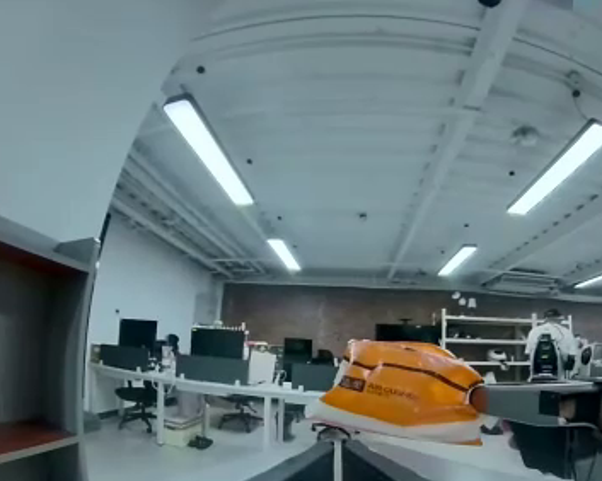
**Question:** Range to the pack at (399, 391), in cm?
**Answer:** 16.2

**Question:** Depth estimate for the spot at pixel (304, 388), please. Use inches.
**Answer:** 80.4

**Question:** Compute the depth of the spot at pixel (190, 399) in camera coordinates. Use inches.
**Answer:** 97.0

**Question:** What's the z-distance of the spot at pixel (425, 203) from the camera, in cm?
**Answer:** 264.4

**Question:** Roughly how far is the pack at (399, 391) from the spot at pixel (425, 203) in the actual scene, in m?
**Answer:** 2.833

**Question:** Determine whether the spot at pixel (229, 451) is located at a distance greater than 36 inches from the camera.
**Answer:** Yep

